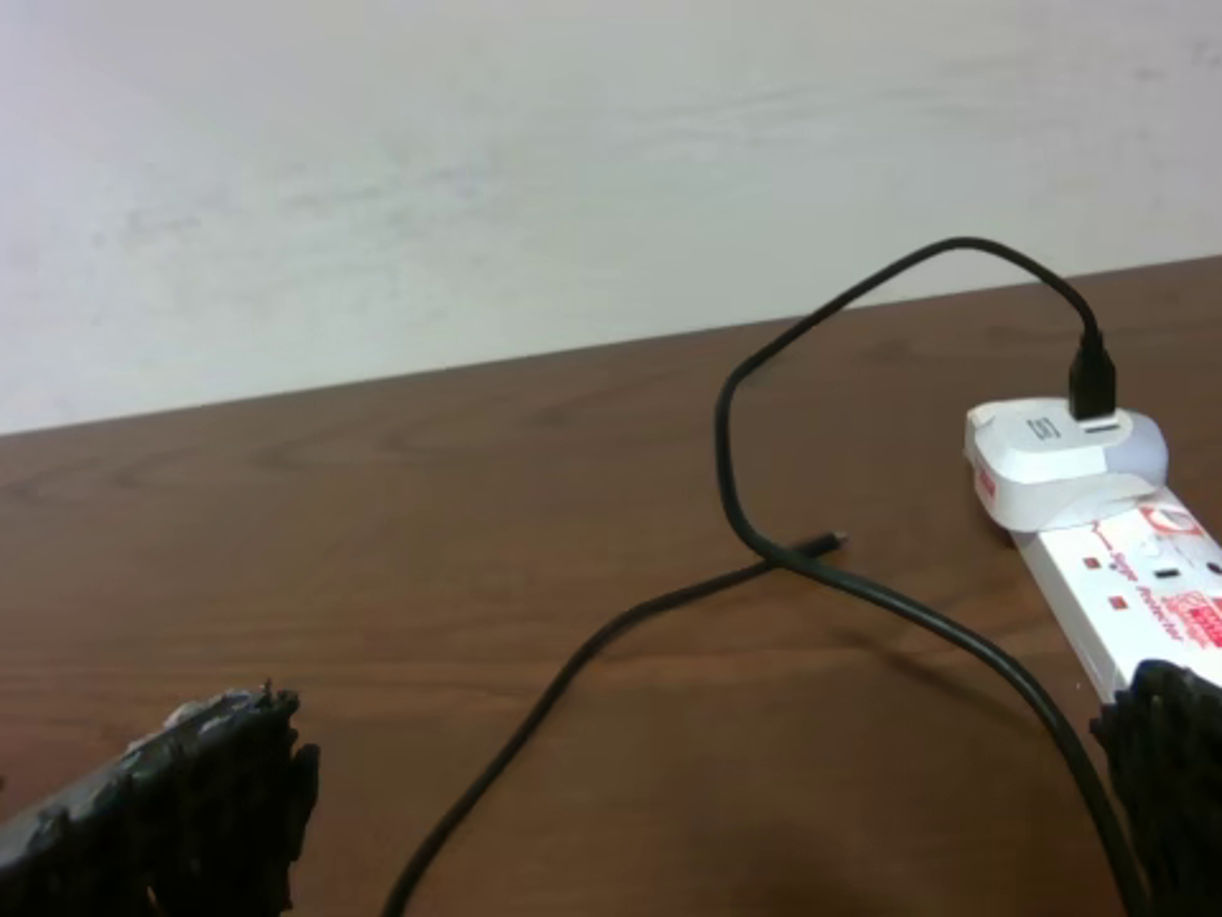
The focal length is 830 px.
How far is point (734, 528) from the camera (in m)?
0.397
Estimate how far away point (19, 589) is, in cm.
46.9
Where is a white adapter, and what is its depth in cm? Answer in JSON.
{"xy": [1151, 594], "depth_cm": 28.7}
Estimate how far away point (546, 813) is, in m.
0.286
